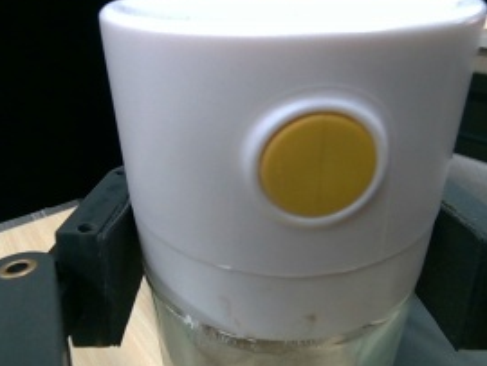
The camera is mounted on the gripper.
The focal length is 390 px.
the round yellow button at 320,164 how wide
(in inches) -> 0.6 inches
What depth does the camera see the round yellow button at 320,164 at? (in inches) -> 1.9 inches
